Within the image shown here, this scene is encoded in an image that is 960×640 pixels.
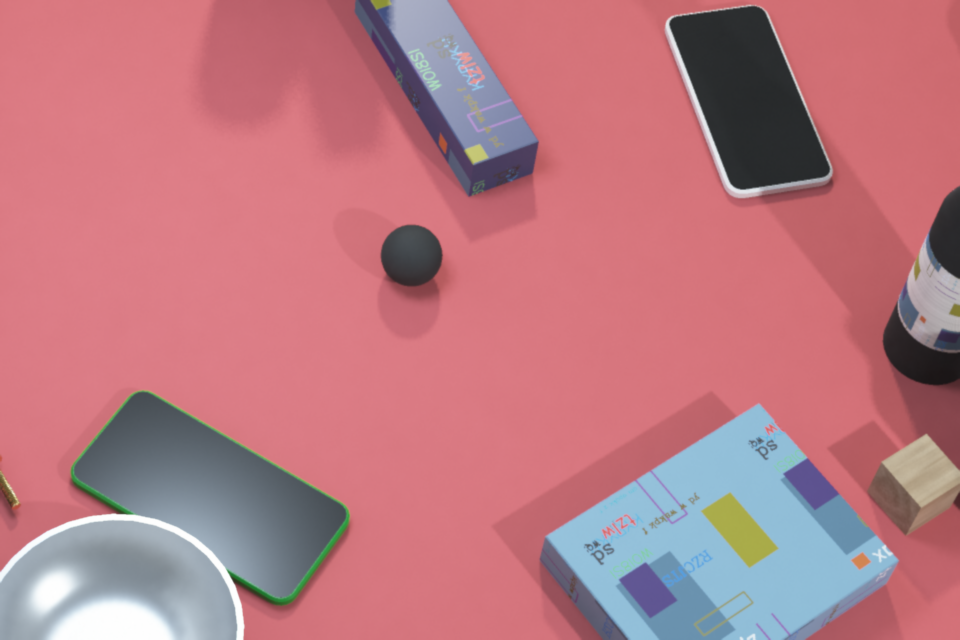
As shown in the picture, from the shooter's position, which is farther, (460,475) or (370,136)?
(370,136)

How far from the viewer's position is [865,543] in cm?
131.2

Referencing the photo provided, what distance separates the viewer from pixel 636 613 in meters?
1.273

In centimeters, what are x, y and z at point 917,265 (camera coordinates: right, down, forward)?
(27.0, -3.4, 135.8)

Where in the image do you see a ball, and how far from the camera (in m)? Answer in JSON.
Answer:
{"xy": [411, 255], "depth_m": 1.390}

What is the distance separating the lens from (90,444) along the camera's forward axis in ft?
4.355

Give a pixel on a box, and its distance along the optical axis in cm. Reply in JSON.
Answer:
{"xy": [720, 545], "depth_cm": 130.2}

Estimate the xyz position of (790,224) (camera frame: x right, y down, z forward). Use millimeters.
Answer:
(208, -64, 1477)

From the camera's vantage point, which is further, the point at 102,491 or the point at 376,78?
the point at 376,78

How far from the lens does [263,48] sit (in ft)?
4.979

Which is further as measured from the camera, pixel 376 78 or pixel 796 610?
pixel 376 78

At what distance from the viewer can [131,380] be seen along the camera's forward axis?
4.474 ft

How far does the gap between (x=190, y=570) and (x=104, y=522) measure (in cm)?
5.7

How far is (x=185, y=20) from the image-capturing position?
1.525m

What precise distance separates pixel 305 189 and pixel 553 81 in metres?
0.197

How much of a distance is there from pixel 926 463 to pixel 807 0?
40.5cm

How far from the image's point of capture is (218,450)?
133.3 centimetres

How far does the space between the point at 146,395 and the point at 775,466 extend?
0.386 m

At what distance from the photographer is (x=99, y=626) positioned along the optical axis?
4.159 ft
